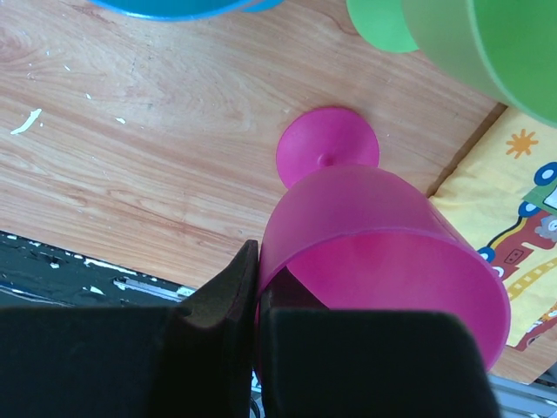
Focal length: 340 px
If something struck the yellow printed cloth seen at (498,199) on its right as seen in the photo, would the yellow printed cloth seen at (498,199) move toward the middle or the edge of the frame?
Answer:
the middle
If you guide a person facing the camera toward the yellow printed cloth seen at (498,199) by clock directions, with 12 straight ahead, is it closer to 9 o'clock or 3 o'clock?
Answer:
9 o'clock
